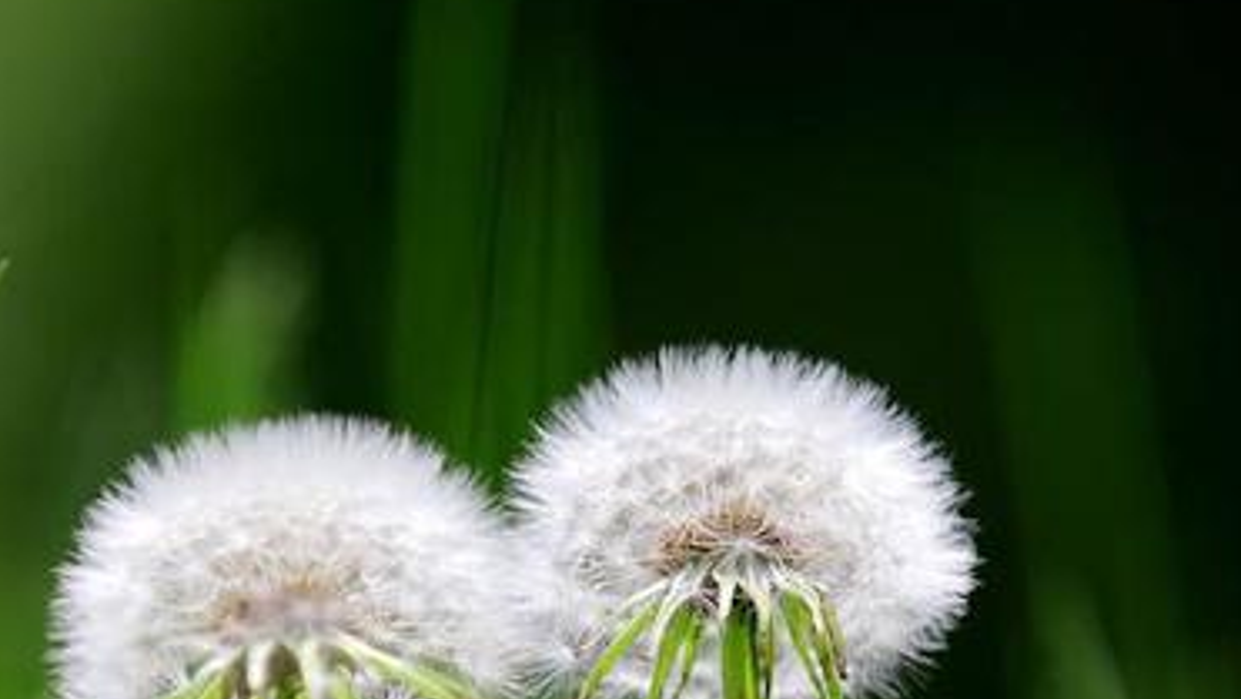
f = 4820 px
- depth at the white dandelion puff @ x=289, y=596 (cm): 49.9
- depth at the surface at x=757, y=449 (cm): 51.6
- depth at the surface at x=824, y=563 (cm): 50.9
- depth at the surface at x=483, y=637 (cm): 51.3
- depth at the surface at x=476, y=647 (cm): 51.2
